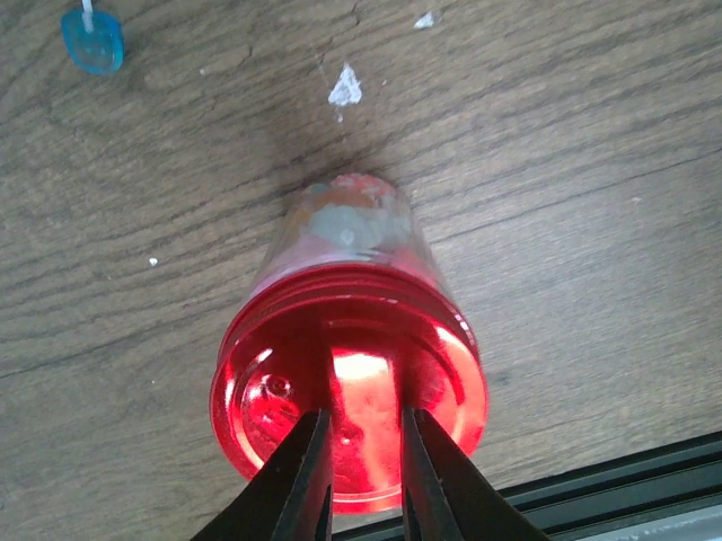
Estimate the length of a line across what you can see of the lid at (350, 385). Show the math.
Actual size ~ 6.2 cm
Edge pixels: (225, 335), (480, 437)
Size in the image = sqrt((480 - 225)**2 + (437 - 335)**2) = 275 px
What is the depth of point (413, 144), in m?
0.20
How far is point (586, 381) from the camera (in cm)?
25.0
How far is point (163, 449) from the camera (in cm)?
26.4
